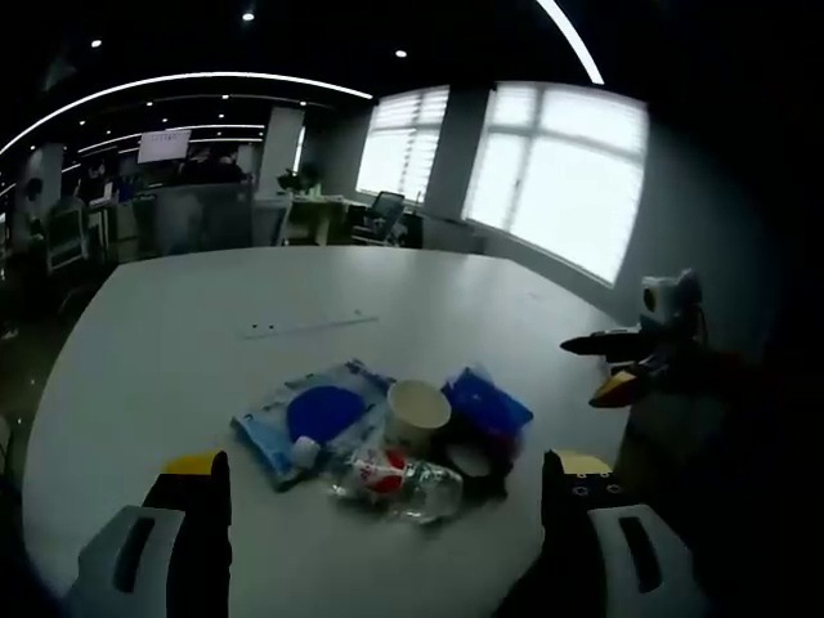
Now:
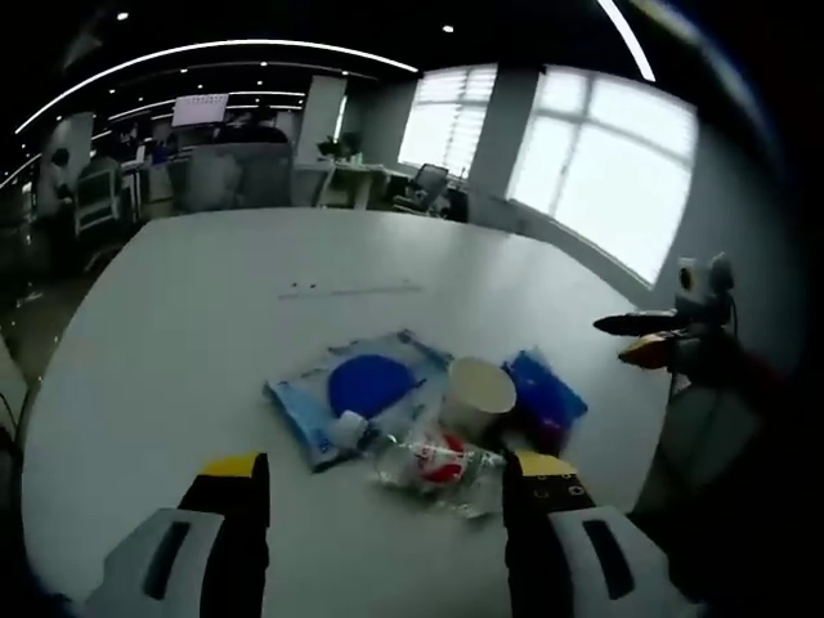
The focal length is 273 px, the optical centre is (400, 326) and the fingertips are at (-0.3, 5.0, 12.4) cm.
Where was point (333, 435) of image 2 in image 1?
[291, 458]
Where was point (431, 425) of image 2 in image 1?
[378, 443]
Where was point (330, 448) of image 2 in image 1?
[290, 469]
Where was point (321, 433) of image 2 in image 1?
[282, 456]
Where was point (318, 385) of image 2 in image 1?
[279, 416]
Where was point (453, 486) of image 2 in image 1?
[399, 494]
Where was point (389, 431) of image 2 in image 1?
[342, 452]
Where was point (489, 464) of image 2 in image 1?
[430, 473]
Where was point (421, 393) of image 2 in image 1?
[370, 416]
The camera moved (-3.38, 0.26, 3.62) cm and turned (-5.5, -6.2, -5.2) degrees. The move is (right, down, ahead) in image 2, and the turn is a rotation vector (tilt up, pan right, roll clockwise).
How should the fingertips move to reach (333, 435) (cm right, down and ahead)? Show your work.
Match in image 1: (291, 458)
Lens distortion: too large to triangulate
Depth ~ 23.3 cm
Right of the camera ~ -6.2 cm
Down from the camera ~ 10.0 cm
From the fingertips = (right, down, depth) - fingertips = (-6.2, 10.0, 23.3) - (-0.3, 5.0, 12.4) = (-5.9, 5.0, 10.9) cm
Would the fingertips close on that exact spot? no
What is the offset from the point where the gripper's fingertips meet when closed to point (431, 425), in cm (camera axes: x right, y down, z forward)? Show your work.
Match in image 1: (378, 443)
Lens distortion: too large to triangulate
Depth ~ 23.5 cm
Right of the camera ~ 2.9 cm
Down from the camera ~ 8.9 cm
From the fingertips = (right, down, depth) - fingertips = (2.9, 8.9, 23.5) - (-0.3, 5.0, 12.4) = (3.2, 3.9, 11.1) cm
Would the fingertips close on that exact spot? no
